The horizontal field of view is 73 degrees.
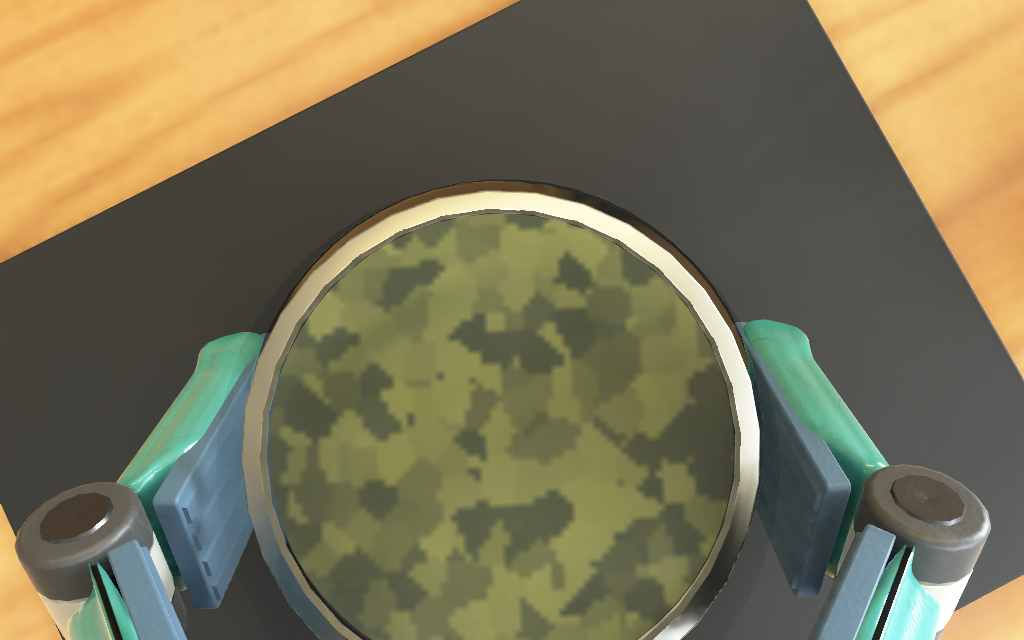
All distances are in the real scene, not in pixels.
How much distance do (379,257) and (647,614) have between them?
0.077 metres

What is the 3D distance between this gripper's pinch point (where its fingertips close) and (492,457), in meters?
0.019

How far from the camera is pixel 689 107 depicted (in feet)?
0.531

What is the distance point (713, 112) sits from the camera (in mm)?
162

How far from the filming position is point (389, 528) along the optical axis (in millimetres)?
119

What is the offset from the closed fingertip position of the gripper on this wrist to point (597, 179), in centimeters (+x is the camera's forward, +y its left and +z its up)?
(2.5, -2.1, 4.6)

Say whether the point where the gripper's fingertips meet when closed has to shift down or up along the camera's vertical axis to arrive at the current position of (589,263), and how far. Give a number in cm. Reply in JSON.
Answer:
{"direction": "up", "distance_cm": 2.3}

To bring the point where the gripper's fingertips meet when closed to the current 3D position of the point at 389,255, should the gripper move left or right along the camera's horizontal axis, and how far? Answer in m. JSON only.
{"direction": "left", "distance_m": 0.020}

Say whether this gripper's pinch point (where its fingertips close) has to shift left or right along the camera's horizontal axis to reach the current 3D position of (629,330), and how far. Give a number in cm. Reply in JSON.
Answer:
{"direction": "right", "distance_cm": 2.2}

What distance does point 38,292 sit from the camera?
161 millimetres

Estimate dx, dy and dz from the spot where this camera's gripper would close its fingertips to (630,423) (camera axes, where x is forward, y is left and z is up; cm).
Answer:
(-1.6, -2.2, -0.4)

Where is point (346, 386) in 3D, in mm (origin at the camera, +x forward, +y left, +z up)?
(121, 29, -12)

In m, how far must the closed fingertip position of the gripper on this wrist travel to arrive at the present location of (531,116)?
0.067

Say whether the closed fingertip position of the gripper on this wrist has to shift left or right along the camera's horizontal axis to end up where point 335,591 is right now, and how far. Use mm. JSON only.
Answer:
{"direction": "left", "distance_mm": 29}

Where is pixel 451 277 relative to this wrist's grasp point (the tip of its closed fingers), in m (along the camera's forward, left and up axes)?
(-0.014, 0.009, 0.021)

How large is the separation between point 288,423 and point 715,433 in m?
0.074

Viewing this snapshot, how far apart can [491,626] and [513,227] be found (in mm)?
69

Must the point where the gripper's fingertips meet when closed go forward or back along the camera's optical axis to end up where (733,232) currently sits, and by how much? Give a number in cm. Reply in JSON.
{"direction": "forward", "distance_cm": 2.4}

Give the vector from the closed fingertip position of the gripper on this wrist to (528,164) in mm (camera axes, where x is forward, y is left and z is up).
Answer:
(26, -5, 50)

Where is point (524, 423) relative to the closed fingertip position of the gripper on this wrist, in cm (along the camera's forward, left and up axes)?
(-1.6, -0.4, -0.4)
